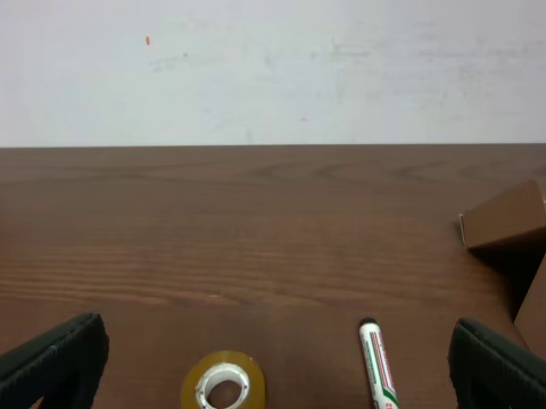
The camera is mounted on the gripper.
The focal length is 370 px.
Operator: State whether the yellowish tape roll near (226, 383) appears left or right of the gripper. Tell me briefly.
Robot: Easy: left.
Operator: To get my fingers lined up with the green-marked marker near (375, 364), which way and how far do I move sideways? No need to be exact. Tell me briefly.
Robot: 3 inches right, approximately.
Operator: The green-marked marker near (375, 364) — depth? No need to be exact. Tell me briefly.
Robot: About 10 inches.
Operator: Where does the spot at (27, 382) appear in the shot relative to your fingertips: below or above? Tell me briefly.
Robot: The spot at (27, 382) appears below the fingertips in the shot.
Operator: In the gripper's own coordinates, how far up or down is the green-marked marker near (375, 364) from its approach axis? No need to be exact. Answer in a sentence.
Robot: It's 5 inches down.
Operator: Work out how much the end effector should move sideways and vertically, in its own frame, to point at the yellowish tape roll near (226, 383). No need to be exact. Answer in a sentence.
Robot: Move 1 inch left and 6 inches down.
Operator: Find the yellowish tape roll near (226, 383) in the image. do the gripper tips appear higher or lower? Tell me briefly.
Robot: In the image, the gripper tips appear higher than the yellowish tape roll near (226, 383).
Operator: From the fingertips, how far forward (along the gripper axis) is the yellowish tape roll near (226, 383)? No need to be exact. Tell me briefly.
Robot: Estimated 4 inches.
